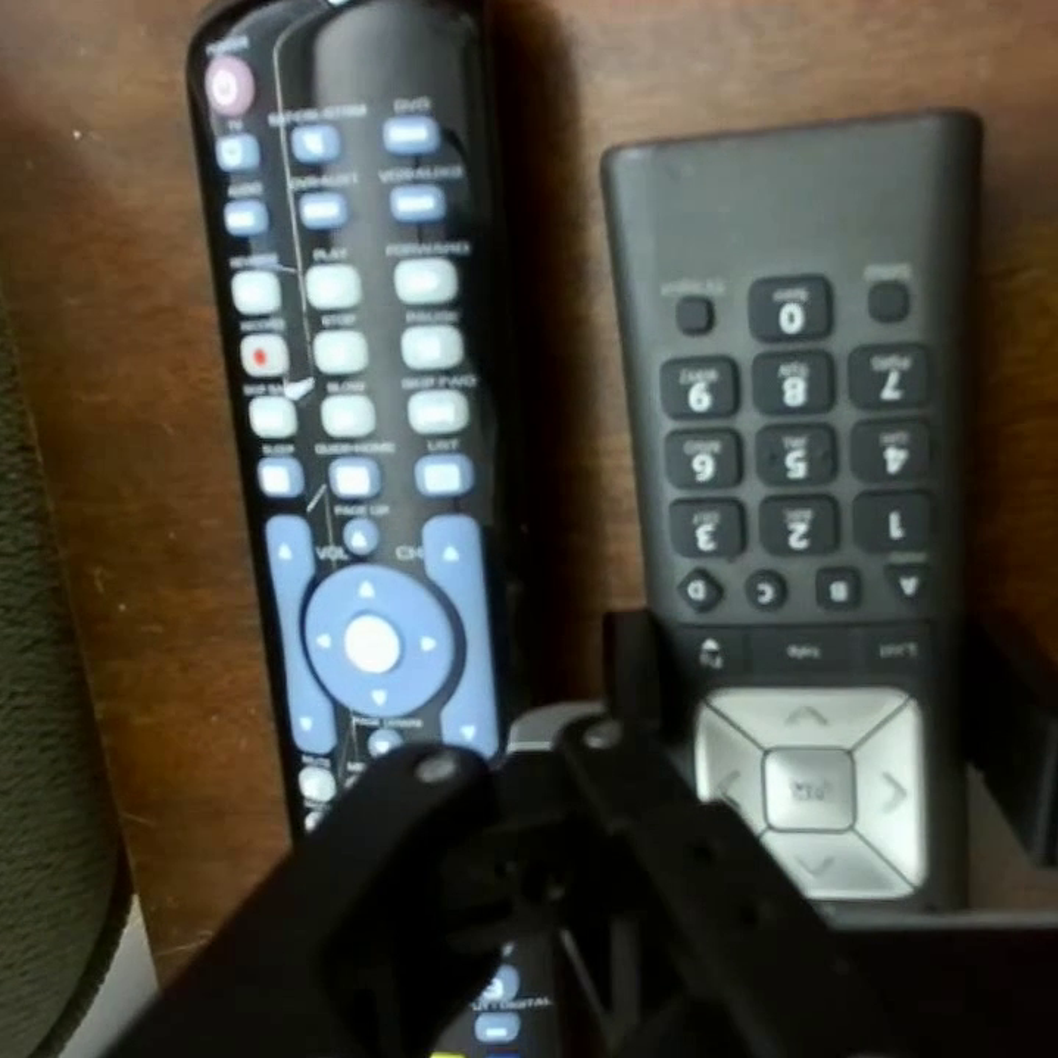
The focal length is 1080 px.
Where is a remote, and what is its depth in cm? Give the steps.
Location: (792, 230)
Edges: (640, 504), (962, 510)
Span in pixels = √((962 - 640)² + (510 - 504)²) = 322 px
Real span ≈ 4.6 cm
Distance = focal length · real span / span in pixels = 1080 · 4.6 / 322 = 15.4 cm
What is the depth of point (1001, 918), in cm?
9.7
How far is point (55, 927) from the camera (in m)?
0.249
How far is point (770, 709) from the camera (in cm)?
16.2
